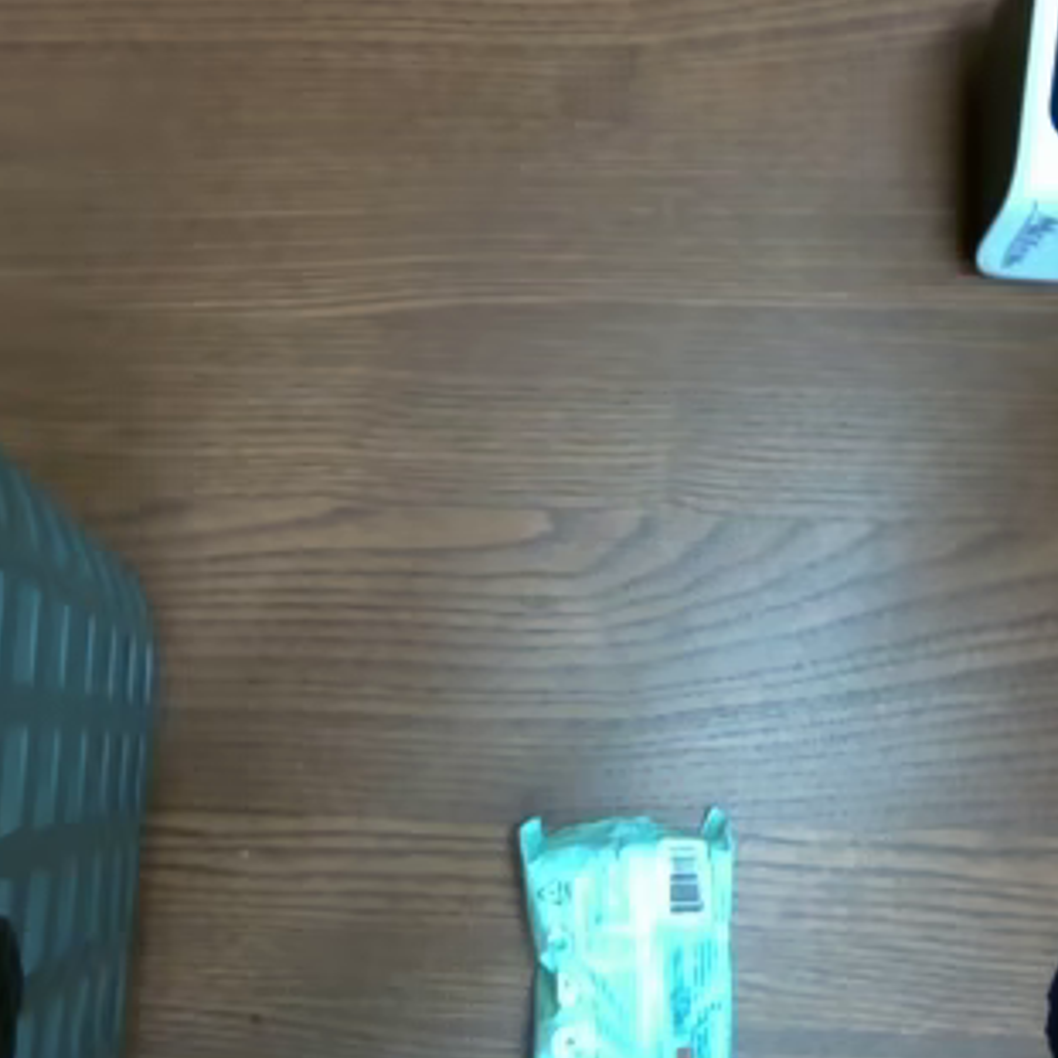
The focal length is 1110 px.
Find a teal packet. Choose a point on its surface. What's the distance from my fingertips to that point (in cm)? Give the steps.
Where the fingertips would meet: at (514, 960), depth: about 9.5 cm
Teal packet: at (631, 882), depth: about 39.3 cm
Ahead = object depth - fingertip depth = 39.3 - 9.5 = 29.8 cm
Right of the fingertips: about 3.8 cm
Down from the fingertips: about 7.8 cm
Distance = sqrt(ahead^2 + right^2 + down^2) = sqrt(29.8^2 + 3.8^2 + 7.8^2) = 31.0 cm
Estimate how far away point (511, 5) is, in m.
0.48
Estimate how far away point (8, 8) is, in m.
0.48
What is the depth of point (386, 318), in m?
0.46
